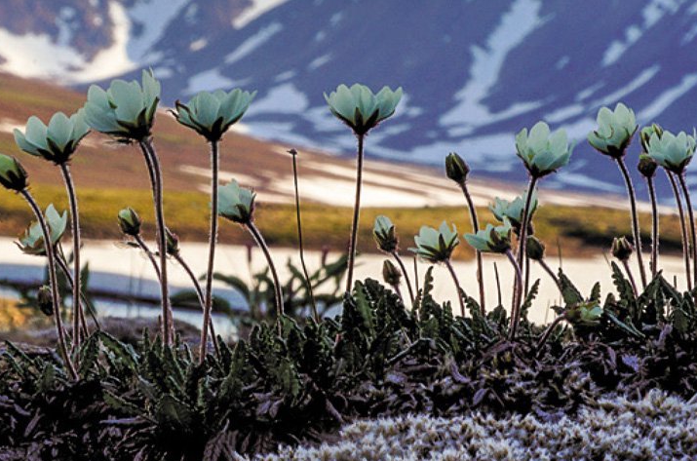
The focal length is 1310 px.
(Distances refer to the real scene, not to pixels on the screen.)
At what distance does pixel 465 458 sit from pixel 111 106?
1.34m

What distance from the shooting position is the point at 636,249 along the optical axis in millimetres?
4804

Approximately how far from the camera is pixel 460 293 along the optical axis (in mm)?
4561

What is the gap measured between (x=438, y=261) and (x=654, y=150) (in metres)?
0.84

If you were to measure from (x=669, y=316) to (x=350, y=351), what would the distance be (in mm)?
1075

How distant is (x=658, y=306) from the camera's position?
4245 millimetres

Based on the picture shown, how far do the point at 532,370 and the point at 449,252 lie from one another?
801 mm

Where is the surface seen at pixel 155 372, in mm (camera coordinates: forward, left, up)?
(3771, 557, -411)

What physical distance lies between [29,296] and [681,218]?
2767mm

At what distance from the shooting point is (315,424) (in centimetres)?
373

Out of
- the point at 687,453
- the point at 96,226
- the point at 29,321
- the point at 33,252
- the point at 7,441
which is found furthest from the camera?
the point at 96,226

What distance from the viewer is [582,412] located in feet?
11.8

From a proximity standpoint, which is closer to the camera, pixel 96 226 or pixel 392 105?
pixel 392 105

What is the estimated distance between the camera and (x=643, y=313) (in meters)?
4.26

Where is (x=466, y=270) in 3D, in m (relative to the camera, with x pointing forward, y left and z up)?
(14.43, -1.29, -0.44)

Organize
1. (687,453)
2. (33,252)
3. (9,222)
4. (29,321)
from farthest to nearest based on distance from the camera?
(9,222) → (29,321) → (33,252) → (687,453)

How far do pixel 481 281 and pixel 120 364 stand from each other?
4.56ft

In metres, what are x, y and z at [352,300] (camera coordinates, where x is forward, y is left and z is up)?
(4.07, -0.01, -0.22)

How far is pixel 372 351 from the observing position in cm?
400

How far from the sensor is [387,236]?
4.60 metres

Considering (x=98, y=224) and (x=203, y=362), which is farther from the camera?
(x=98, y=224)

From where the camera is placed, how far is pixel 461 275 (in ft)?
42.6

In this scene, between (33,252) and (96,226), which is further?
(96,226)
